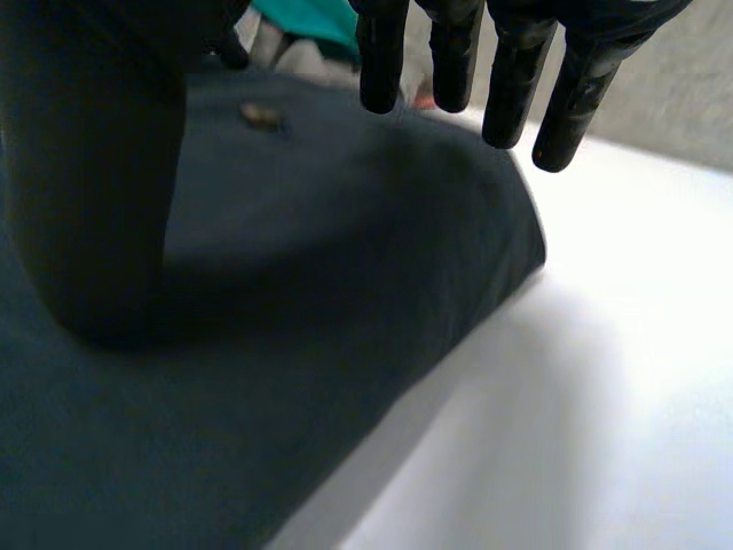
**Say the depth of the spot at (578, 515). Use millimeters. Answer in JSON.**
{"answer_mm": 134}

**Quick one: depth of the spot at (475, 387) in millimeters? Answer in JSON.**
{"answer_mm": 174}

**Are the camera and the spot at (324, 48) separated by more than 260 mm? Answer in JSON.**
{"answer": true}

